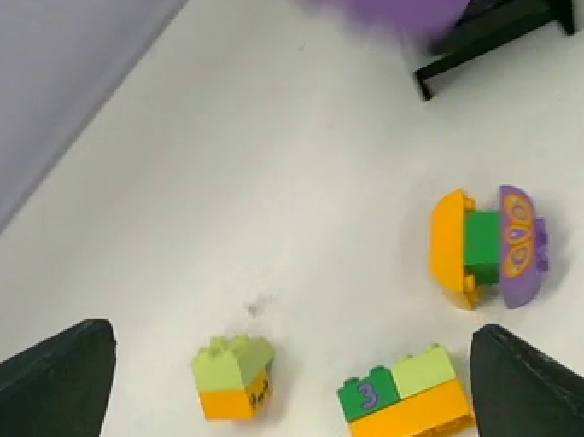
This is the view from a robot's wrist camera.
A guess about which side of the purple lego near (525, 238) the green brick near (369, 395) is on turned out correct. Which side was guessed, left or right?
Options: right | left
left
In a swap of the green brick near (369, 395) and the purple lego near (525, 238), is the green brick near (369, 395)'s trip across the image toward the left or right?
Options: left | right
right
